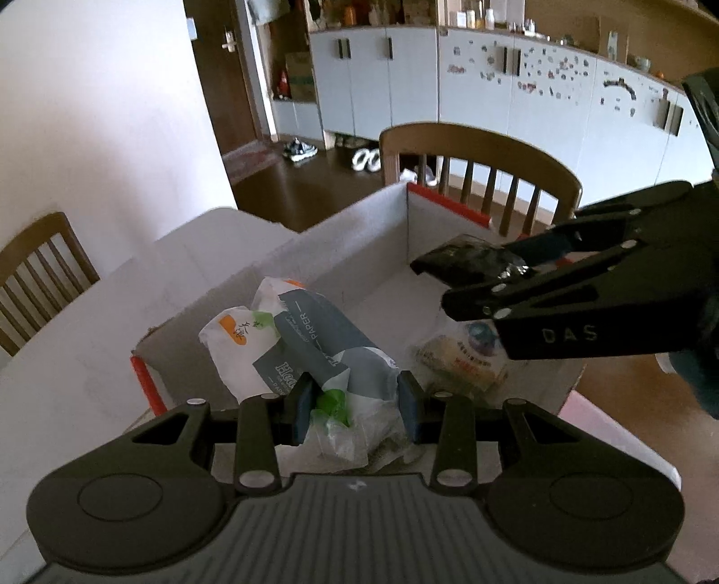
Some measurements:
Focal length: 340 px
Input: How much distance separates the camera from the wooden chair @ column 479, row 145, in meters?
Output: Estimated at 0.615 m.
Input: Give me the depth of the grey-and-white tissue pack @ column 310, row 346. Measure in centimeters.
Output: The depth is 15.0 cm.
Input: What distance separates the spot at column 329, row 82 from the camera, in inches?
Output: The spot at column 329, row 82 sits about 80.2 in away.
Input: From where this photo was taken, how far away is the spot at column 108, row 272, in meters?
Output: I'd say 0.965 m.
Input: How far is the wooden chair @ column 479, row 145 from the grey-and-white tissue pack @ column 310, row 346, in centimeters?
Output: Somewhere around 63.8 cm.
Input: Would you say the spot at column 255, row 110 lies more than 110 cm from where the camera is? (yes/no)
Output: Yes
